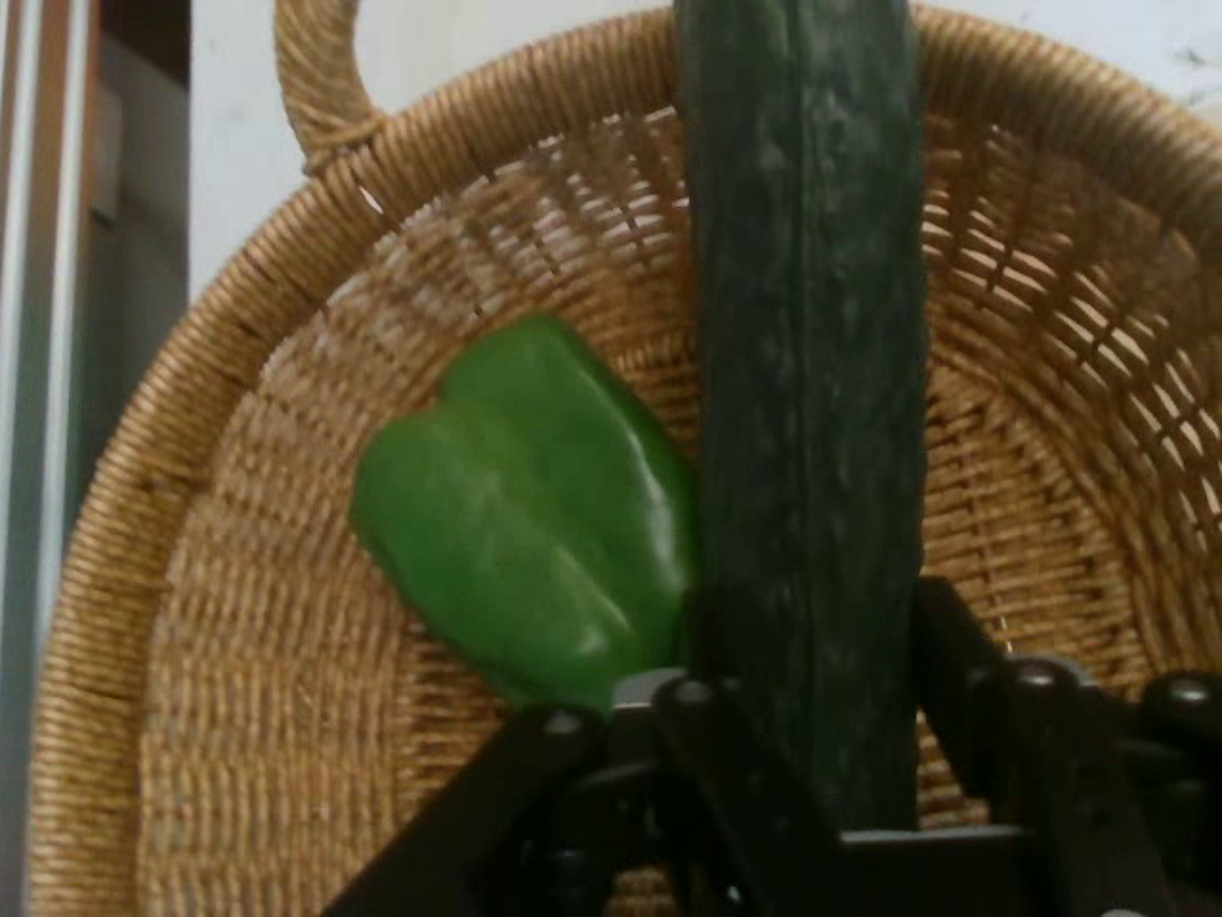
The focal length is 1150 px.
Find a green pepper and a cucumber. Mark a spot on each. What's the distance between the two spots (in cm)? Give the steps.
Green pepper: at (526, 518), depth ≈ 21.6 cm
Cucumber: at (812, 383), depth ≈ 16.8 cm
Offset in the image plane ≈ 5.1 cm
Depth offset = 21.6 - 16.8 = 4.8 cm
Distance = √(offset in the image plane² + depth offset²) = √(5.1² + 4.8²) = 7.0 cm
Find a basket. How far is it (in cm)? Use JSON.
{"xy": [231, 575], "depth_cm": 27.2}
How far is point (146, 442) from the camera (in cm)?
25.3
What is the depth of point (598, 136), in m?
0.253
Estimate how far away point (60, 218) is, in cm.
57.1
